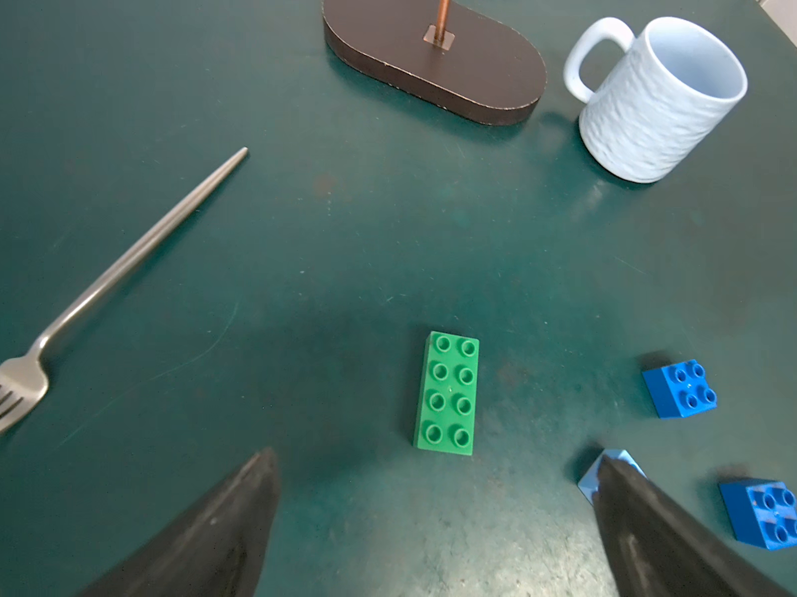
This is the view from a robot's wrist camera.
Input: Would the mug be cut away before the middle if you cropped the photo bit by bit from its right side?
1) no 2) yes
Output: 2
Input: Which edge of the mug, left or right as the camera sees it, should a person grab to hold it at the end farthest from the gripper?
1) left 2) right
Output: 2
